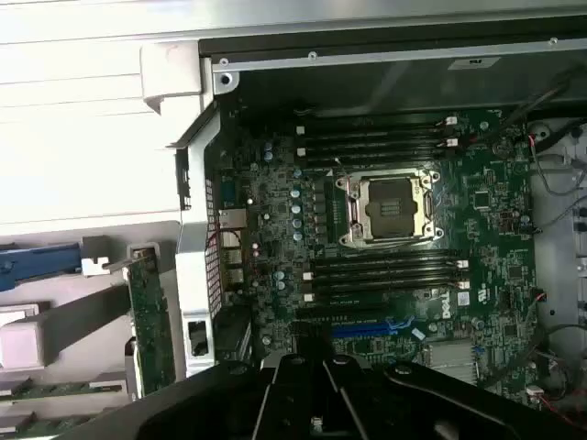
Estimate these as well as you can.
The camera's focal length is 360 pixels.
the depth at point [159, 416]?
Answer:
approx. 0.080 metres
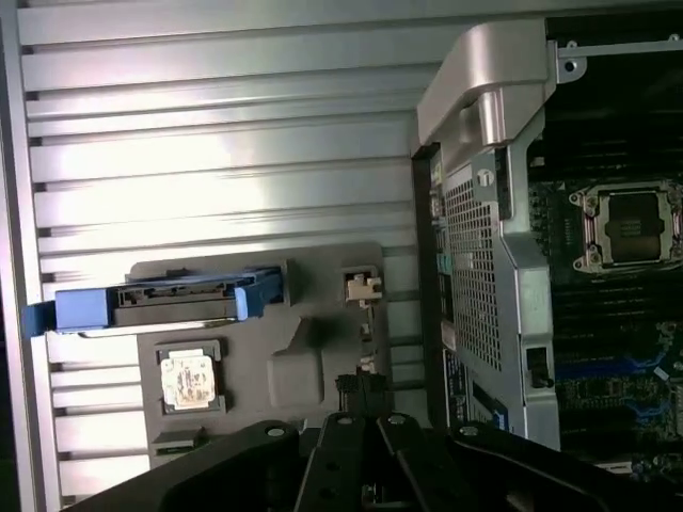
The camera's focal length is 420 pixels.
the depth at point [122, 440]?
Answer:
approx. 0.369 metres
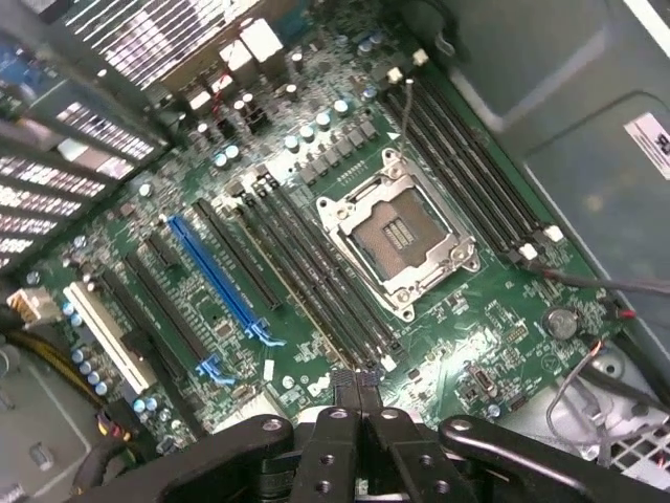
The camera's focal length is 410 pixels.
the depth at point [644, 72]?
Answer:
approx. 0.158 metres
